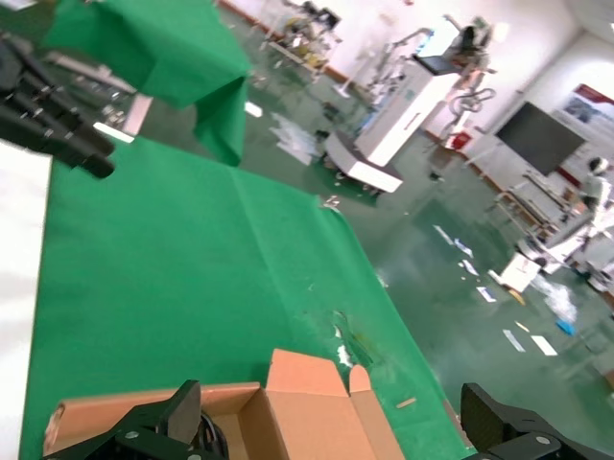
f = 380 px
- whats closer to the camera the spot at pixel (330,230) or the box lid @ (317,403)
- The box lid @ (317,403).
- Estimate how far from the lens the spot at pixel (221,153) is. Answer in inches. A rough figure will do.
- 57 in.
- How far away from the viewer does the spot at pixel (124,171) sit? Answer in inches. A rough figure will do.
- 22 in.
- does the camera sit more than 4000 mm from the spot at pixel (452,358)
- No.
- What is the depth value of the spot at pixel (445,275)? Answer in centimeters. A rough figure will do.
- 306 cm.
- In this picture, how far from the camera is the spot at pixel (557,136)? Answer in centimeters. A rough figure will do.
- 566 cm.
